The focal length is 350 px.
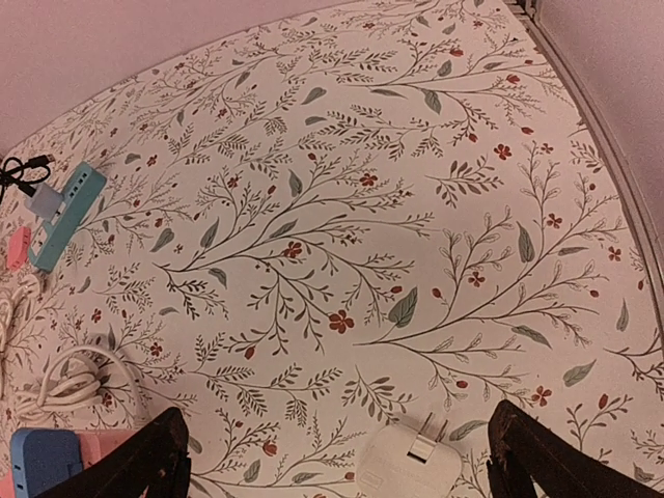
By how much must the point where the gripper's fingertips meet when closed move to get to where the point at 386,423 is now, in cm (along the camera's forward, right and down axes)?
(13.9, 3.7, 7.4)

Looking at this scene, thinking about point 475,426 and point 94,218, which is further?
point 94,218

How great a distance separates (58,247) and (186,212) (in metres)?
0.222

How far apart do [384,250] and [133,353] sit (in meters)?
0.261

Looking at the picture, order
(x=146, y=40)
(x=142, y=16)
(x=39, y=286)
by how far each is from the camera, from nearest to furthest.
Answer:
1. (x=39, y=286)
2. (x=142, y=16)
3. (x=146, y=40)

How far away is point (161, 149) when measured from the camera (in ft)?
1.319

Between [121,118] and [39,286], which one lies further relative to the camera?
[121,118]

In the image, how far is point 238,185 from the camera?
34.5cm

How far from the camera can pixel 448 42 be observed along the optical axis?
1.180 ft

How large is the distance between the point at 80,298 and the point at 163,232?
14.5 centimetres

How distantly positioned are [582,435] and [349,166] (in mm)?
301

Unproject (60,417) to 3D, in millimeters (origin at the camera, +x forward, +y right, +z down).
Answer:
(294, -319, 199)

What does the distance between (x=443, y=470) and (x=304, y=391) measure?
0.388 feet

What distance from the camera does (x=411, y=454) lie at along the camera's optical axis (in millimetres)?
206

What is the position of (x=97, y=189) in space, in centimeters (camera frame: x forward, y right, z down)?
(40.1, -31.9, -7.8)

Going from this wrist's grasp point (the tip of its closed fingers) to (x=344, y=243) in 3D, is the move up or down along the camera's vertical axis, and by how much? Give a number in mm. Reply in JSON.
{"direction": "up", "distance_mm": 56}

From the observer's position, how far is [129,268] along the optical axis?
342mm

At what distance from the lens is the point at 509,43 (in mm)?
340

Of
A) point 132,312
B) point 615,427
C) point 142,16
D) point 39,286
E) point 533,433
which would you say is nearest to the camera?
point 533,433

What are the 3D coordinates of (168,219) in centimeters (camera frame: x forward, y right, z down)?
(35.2, -17.7, -3.0)

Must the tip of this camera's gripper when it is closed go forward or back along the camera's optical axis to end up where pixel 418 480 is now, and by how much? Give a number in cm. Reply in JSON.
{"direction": "forward", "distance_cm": 10.4}

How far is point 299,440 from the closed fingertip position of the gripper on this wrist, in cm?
17.6

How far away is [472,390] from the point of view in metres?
0.226

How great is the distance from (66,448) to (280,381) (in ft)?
0.570

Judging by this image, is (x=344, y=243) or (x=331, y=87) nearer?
(x=344, y=243)

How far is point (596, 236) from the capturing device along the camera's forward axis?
9.49 inches

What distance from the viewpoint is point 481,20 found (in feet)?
1.201
